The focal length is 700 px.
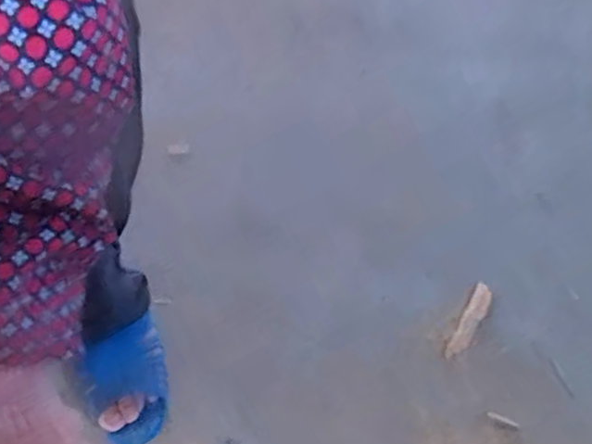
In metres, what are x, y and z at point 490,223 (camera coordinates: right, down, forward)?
(0.222, 0.005, 0.902)

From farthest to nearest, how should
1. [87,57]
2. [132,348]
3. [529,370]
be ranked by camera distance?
[529,370] > [132,348] > [87,57]

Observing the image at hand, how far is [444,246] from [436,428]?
25.5 centimetres

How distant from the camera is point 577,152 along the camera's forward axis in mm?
985

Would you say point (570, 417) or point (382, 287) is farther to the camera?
point (382, 287)

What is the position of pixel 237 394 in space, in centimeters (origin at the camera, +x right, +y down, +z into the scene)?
(-5.6, 16.5, 66.4)

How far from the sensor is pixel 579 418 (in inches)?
27.56

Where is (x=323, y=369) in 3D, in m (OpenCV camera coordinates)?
(0.025, 0.148, 0.712)

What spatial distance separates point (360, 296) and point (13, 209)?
1.722 feet

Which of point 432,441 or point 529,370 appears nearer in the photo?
point 432,441

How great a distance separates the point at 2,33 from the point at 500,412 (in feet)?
1.906

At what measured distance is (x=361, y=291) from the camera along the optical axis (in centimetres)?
79.5

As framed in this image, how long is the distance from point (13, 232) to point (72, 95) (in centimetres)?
7.3

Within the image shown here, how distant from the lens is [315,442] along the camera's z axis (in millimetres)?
648

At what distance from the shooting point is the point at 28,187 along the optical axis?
29.4 cm

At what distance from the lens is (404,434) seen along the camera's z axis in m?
0.666

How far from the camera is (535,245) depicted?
34.32 inches

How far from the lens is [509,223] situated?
0.899 meters

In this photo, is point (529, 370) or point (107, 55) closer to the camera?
point (107, 55)

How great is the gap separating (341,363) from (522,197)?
13.68 inches

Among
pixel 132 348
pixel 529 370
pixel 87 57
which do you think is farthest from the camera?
pixel 529 370

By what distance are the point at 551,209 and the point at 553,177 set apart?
2.08 inches

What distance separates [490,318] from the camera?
2.530 feet
